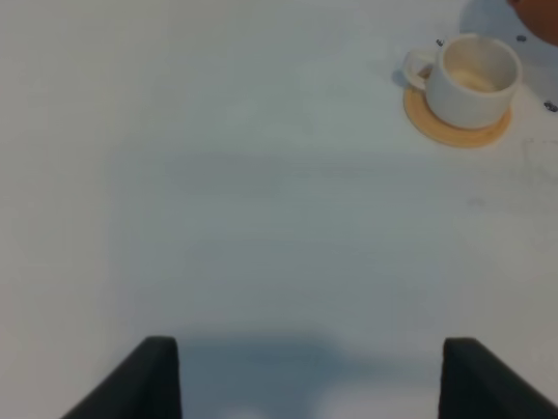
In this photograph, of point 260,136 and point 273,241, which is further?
point 260,136

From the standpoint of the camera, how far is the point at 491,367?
0.105m

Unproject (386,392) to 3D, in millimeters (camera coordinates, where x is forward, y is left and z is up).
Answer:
(320, -55, -93)

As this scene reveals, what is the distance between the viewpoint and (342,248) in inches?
14.47

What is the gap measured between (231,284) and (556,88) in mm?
278

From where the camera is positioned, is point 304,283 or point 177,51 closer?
point 304,283

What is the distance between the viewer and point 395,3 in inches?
19.47

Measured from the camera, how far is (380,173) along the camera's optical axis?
0.400m

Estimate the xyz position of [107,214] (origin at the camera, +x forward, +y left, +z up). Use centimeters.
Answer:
(37.3, 10.0, -0.3)

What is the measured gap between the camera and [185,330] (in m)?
0.335

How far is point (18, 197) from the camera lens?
37.7cm

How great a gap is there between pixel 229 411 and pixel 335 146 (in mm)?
182

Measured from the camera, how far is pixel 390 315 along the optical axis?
1.131 ft

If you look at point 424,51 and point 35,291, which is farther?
point 424,51

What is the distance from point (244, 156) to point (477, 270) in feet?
0.522

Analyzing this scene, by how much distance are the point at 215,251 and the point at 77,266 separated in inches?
2.97

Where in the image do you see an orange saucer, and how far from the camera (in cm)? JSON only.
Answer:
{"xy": [457, 131], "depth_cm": 41.4}

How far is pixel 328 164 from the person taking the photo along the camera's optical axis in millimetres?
402
